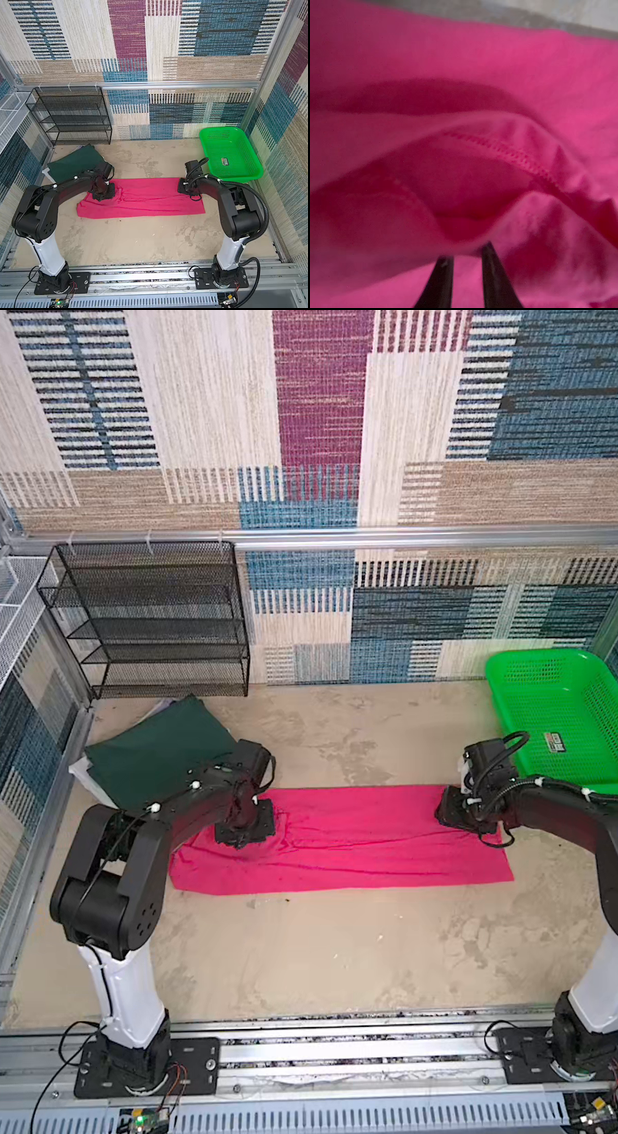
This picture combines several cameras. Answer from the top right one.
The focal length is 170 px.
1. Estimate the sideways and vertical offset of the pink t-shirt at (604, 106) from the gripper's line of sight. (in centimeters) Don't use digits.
right: seven centimetres and up: seven centimetres
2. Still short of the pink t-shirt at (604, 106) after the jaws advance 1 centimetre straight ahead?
yes
